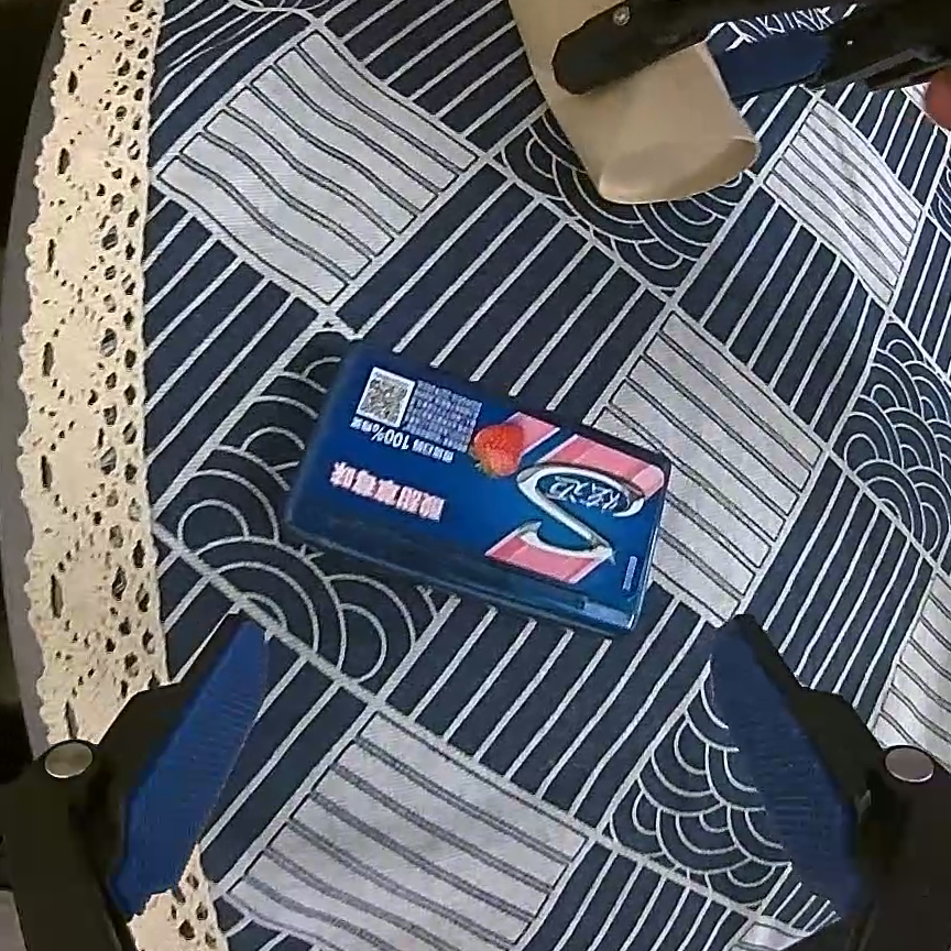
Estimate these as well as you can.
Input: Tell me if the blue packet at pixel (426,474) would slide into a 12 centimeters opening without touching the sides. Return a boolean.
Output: true
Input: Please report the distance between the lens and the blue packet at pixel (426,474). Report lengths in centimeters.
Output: 15.8 centimeters.
